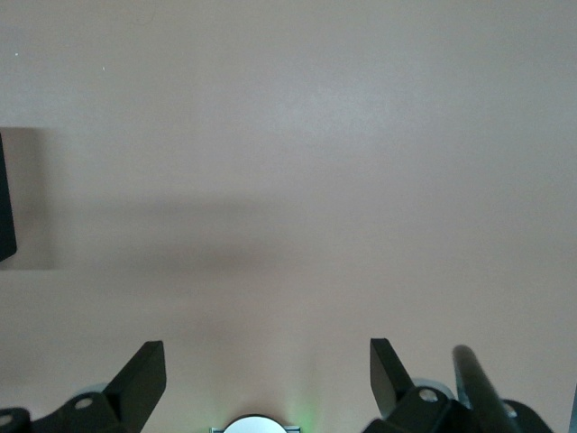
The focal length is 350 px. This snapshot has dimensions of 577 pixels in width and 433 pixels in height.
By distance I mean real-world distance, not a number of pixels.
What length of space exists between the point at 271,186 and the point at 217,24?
0.28 meters

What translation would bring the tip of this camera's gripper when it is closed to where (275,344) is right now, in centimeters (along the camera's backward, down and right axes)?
(-52.1, 18.8, -1.9)

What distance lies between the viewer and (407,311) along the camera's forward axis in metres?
0.68

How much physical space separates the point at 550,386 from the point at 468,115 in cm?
59.5

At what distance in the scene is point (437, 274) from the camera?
2.190 ft

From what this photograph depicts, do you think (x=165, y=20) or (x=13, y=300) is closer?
(x=165, y=20)

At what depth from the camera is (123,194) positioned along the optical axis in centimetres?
61.7

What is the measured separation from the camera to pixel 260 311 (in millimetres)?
670

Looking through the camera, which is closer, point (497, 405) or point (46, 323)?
point (497, 405)

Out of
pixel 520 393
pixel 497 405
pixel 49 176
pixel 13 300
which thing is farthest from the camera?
pixel 520 393

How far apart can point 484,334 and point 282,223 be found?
1.532 feet

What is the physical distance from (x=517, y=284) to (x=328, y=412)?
1.504 feet

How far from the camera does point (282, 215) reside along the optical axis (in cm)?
63.4

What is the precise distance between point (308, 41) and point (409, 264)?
438 millimetres

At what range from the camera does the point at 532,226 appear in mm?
655

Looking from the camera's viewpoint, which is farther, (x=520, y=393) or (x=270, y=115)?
(x=520, y=393)

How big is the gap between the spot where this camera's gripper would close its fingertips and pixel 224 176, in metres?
0.48

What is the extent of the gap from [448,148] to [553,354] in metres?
0.49

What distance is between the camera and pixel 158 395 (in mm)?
144

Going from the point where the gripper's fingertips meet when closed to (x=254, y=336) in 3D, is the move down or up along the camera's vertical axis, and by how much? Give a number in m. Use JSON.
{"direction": "down", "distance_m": 0.172}

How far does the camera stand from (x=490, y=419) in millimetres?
93

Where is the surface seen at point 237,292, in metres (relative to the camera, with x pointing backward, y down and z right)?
(-0.661, 0.142, -0.101)

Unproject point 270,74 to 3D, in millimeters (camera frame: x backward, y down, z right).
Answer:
(-585, -241, -33)

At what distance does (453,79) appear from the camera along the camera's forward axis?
0.60m

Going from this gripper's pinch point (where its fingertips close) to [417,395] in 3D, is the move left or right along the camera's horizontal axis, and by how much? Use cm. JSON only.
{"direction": "right", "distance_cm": 5.1}

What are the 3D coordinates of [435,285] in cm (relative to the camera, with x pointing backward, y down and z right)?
(-67.1, 13.1, 27.9)

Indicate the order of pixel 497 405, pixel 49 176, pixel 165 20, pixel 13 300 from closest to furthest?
pixel 497 405 < pixel 165 20 < pixel 49 176 < pixel 13 300
